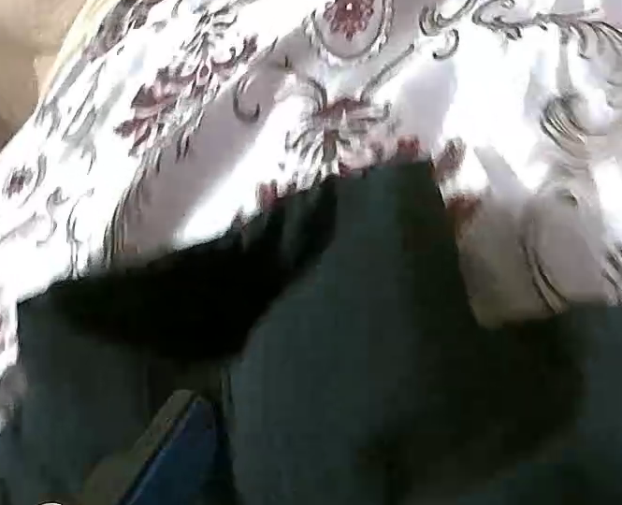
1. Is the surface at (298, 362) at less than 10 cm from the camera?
No.
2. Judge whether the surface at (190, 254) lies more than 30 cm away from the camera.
No.
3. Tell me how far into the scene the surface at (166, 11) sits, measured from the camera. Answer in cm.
56.7 cm.
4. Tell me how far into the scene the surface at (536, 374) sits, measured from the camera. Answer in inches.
6.5 in.
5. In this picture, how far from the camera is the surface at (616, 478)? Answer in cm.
13.3 cm.
